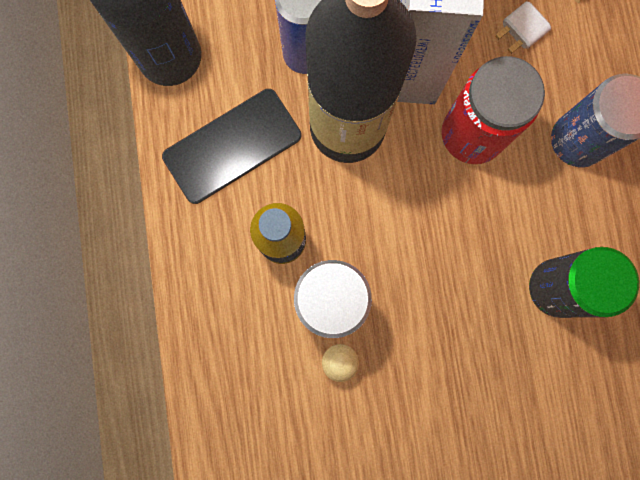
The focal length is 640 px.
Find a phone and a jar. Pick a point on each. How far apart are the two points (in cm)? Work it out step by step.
Phone: at (231, 146), depth ≈ 72.3 cm
Jar: at (493, 109), depth ≈ 59.2 cm
Offset in the image plane ≈ 26.2 cm
Depth offset = 72.3 − 59.2 = 13.1 cm
Distance = √(offset in the image plane² + depth offset²) = √(26.2² + 13.1²) = 29.3 cm
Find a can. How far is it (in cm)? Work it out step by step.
Position in the image: (599, 123)
Edges: (586, 96), (617, 150)
Size in pixels = √((617 − 586)² + (150 − 96)²) = 62 px
Actual size ≈ 6.3 cm
Distance = focal length × actual size / size in pixels = 640 × 6.3 / 62 = 65.0 cm
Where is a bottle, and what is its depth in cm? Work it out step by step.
Position in the image: (278, 233)
Edges: (255, 245), (302, 221)
Size in pixels = √((302 − 255)² + (245 − 221)²) = 53 px
Actual size ≈ 5.2 cm
Distance = focal length × actual size / size in pixels = 640 × 5.2 / 53 = 62.8 cm
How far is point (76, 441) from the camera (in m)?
1.19
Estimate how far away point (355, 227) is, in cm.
72.0
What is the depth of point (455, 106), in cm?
65.4
